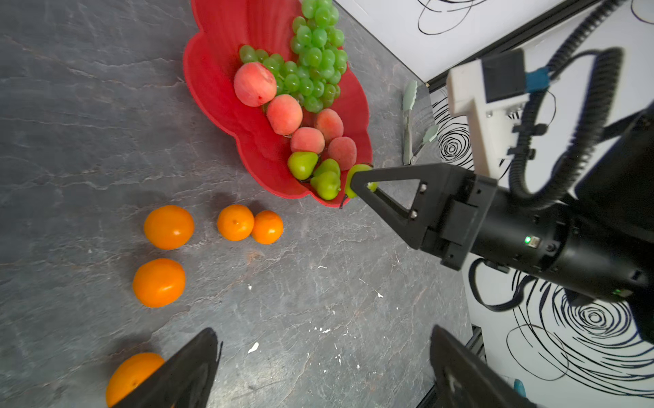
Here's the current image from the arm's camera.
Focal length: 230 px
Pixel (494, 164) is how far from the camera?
16.8cm.

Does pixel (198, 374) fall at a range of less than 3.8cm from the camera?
No.

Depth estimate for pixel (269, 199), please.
26.6cm.

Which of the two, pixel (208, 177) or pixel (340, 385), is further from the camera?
Pixel (340, 385).

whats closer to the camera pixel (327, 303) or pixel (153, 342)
Pixel (153, 342).

